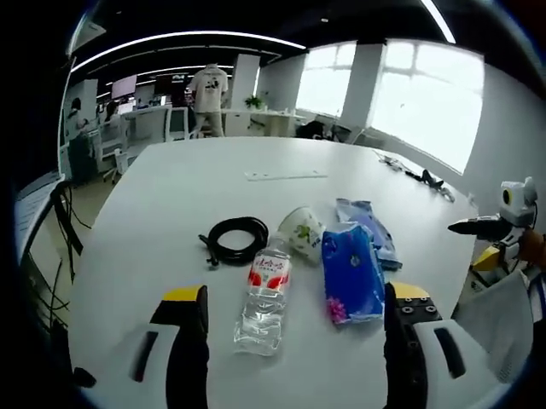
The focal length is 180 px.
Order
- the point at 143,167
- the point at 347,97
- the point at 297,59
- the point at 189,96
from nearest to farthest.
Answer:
the point at 143,167 < the point at 189,96 < the point at 347,97 < the point at 297,59

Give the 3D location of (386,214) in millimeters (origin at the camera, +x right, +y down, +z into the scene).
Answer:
(282, 11, 478)

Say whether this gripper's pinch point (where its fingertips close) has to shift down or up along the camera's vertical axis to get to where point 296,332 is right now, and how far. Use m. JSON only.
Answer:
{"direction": "down", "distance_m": 0.100}

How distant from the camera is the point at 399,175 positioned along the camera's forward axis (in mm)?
920

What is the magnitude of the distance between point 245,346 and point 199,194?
1.166 ft

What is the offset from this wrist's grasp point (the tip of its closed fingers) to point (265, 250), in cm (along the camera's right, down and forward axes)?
(-3.0, 0.2, 10.6)

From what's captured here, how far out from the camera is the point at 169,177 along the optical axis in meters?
0.448

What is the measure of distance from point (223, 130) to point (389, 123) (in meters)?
2.651

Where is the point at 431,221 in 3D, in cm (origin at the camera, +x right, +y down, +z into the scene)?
(49.8, 4.1, 49.8)

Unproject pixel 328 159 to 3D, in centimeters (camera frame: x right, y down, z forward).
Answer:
(17.7, -24.0, 82.2)

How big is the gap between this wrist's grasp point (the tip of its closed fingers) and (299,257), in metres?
0.175

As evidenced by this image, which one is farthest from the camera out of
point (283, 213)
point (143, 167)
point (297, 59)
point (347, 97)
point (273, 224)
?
point (297, 59)

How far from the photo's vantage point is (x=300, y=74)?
144.19 inches

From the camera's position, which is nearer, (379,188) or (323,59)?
(379,188)

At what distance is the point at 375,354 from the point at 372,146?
254.6cm

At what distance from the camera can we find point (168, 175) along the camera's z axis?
46.2cm

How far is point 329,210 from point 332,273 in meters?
0.232

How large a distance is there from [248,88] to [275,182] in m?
5.546

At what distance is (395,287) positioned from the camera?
8.6 cm

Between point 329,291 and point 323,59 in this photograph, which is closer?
point 329,291

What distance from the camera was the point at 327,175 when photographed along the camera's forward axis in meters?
0.635

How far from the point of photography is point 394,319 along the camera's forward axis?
6.6 centimetres

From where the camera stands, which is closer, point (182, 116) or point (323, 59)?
point (182, 116)

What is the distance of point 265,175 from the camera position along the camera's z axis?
0.547 m

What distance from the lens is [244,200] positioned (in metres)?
0.413

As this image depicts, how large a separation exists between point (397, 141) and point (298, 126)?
1652mm

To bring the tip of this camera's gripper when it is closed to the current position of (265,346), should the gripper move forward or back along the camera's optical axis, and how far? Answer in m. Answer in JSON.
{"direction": "forward", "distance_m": 0.030}
